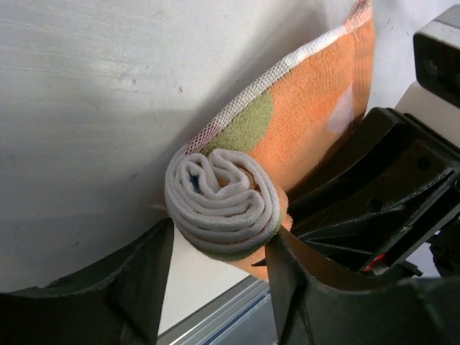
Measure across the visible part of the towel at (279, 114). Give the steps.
Physical size ≈ 11.3 cm
Edge pixels: (201, 250), (329, 31)
Size in the image = sqrt((329 - 201)^2 + (250 - 31)^2) = 254 px
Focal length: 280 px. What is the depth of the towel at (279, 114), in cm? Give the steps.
Distance from the camera = focal length * physical size / size in the image = 280 * 11.3 / 254 = 12.5 cm
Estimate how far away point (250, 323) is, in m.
0.432
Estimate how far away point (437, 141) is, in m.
0.152
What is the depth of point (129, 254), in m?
0.094
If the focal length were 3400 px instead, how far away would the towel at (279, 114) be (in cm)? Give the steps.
Distance from the camera = focal length * physical size / size in the image = 3400 * 11.3 / 254 = 151.3 cm
